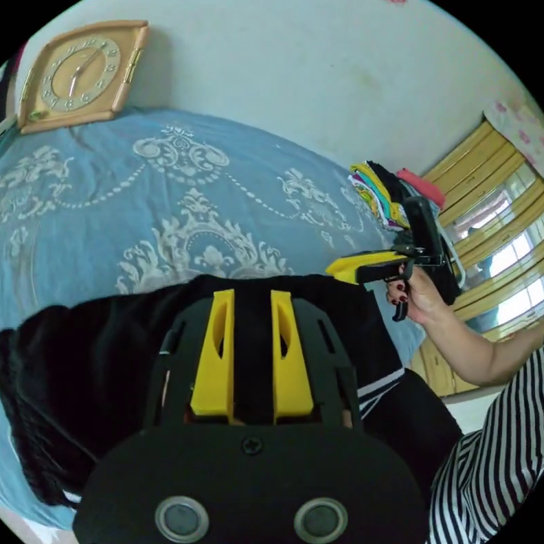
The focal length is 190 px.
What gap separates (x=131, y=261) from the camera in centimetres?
22.9

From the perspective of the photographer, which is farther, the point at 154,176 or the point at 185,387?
the point at 154,176

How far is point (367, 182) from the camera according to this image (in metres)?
0.877

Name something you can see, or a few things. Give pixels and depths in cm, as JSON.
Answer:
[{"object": "blue bedspread", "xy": [126, 191], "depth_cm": 27.8}]

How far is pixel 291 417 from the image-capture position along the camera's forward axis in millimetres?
56

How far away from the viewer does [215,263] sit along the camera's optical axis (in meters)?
0.299

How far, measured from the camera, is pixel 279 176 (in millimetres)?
558

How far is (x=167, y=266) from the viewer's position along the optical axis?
254 mm

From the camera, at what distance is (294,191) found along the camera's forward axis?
0.550 m

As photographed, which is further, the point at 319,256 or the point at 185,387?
the point at 319,256

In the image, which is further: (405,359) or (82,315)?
(405,359)

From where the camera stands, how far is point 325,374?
0.228 feet

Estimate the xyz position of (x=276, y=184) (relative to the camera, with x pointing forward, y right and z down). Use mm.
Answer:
(521, 16, -247)

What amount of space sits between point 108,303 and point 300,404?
0.809 feet

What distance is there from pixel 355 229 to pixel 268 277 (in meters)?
0.466

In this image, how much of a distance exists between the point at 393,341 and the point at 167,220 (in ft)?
2.005

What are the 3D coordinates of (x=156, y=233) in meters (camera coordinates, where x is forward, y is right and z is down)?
(0.270, -0.180, -0.067)

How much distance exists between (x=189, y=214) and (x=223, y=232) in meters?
0.070
